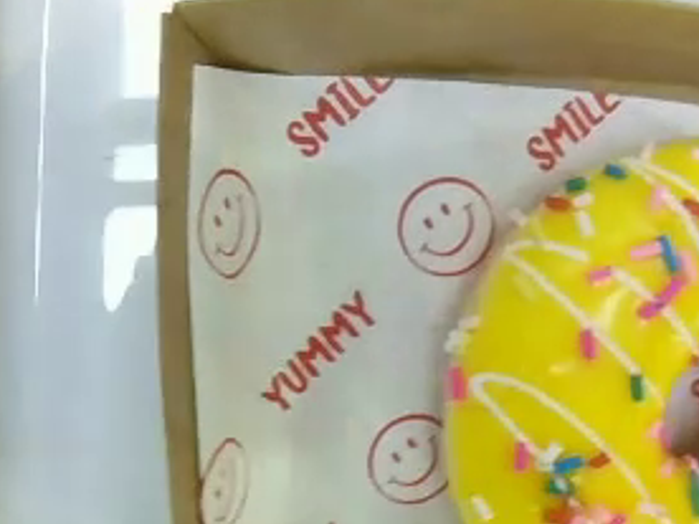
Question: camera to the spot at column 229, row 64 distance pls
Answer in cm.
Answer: About 15.2 centimeters

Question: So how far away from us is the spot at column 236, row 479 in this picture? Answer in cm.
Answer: About 16.4 centimeters

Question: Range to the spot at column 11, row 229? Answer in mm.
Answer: About 143 millimeters

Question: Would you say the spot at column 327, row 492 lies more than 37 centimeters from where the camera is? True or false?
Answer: False

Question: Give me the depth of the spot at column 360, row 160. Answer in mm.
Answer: About 162 millimeters

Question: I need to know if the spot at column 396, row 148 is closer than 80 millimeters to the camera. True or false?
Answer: False

